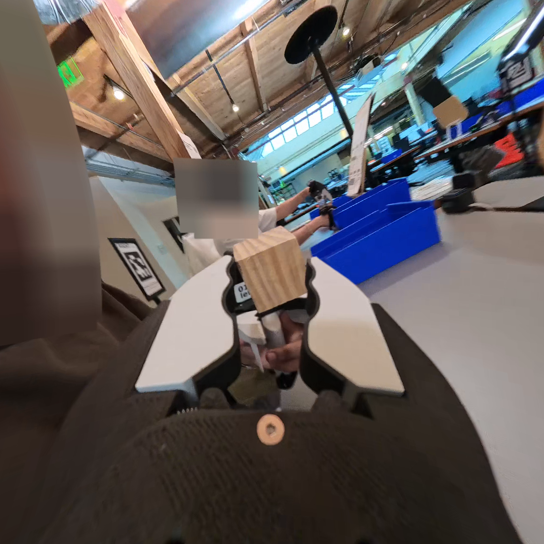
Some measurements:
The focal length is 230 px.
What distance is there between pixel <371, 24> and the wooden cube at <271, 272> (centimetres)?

673 cm.

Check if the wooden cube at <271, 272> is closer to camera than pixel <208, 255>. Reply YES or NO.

YES.

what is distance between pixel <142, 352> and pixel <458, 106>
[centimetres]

302 cm.

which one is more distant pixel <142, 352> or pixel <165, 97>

Pixel <165, 97>.

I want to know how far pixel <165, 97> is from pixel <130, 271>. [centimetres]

372 cm.

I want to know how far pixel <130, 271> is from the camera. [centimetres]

99 cm.

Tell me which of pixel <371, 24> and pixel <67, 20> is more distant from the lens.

Pixel <371, 24>.

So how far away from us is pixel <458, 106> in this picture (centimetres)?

205 cm.

